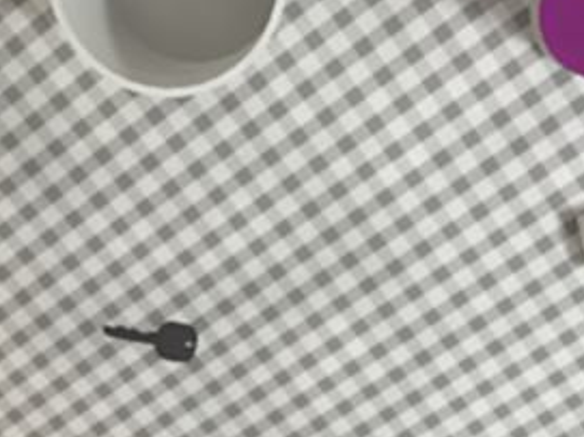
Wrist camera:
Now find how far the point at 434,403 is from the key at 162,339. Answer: It's about 151mm.
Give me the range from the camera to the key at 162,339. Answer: It's 468mm away.
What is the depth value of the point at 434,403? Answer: Roughly 480mm from the viewpoint.
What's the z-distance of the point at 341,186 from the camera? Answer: It's 447mm away.
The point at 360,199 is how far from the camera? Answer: It's about 448mm away.
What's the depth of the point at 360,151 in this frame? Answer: Estimated at 441mm.
